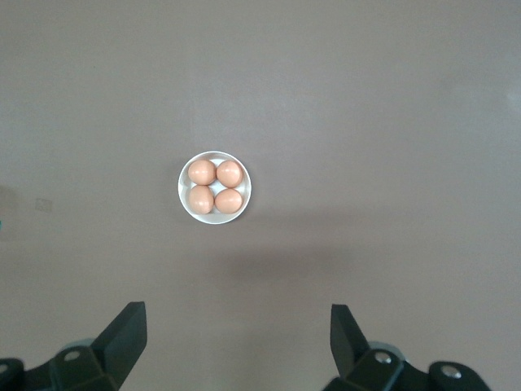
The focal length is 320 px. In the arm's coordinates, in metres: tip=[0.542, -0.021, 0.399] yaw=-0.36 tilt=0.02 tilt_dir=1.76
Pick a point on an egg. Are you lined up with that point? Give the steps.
Egg: pixel (201, 170)
Spot straight below the gripper: (257, 208)
Gap right in the image ≈ -0.087 m
Gap up in the image ≈ 0.070 m
Image right, in the arm's axes = (cos(yaw), sin(yaw)) = (cos(-0.36), sin(-0.36)) = (0.936, -0.352)
Image up, in the arm's axes = (-sin(yaw), cos(yaw)) = (0.352, 0.936)
Move = gap right × image right + gap up × image up = -0.087 × (0.936, -0.352) + 0.070 × (0.352, 0.936) = (-0.057, 0.096) m
Goal = tip + move = (0.542, -0.021) + (-0.057, 0.096) = (0.485, 0.075) m
Length of the move = √((-0.057)² + 0.096²) = 0.112 m
Lined up (within 0.02 m)? 0.112 ≥ 0.02, so no
